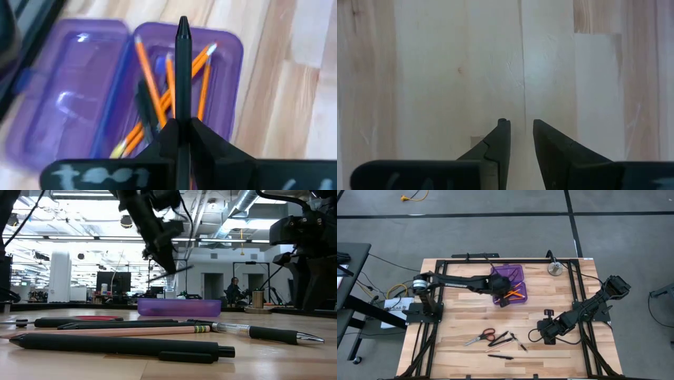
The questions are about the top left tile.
From the viewpoint of this photo, the pencils at pixel 148,79 is 20.7 centimetres away.
The spot at pixel 222,53 lies at roughly 21.7 centimetres from the camera.
Measured from the camera, the closer of the spot at pixel 33,12 and the spot at pixel 259,125 is the spot at pixel 259,125.
The vector from the spot at pixel 65,139 to the pencils at pixel 148,79 has a length of 14.7 centimetres.
In camera coordinates, the spot at pixel 65,139 has a depth of 23.5 centimetres.
The range from the camera to the spot at pixel 315,90 is 20.8 centimetres.
